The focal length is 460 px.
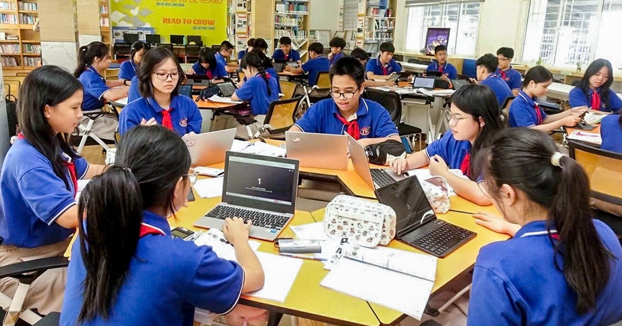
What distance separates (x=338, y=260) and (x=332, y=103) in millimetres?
1739

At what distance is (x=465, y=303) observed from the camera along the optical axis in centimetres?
172

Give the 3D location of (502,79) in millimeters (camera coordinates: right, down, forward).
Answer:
(2611, -1143, 6347)

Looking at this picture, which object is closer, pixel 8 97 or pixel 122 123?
pixel 122 123

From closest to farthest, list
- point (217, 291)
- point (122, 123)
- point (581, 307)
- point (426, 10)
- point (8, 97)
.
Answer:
point (581, 307) < point (217, 291) < point (122, 123) < point (8, 97) < point (426, 10)

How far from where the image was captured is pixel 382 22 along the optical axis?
1110 centimetres

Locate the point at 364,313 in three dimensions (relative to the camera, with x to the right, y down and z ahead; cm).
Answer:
(15, 42, 130)

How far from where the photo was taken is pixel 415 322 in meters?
1.66

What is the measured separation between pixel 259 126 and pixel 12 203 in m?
2.64

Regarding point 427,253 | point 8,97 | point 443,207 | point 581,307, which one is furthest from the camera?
point 8,97

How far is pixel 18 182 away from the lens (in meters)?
1.74

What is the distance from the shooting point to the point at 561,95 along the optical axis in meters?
6.60

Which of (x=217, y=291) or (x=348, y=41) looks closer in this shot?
(x=217, y=291)

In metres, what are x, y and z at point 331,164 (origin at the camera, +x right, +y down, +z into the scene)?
(0.12, 0.01, 2.58)

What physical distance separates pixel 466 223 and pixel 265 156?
0.89 m

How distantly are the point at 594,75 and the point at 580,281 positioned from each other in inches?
177

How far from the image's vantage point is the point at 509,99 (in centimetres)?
503

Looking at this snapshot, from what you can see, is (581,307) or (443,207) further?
(443,207)

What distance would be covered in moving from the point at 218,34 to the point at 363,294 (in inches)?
493

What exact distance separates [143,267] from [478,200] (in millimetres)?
1553

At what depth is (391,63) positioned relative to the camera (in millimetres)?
8146

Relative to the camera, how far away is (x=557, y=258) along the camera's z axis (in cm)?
106

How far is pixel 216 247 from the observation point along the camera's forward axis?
1.63 metres
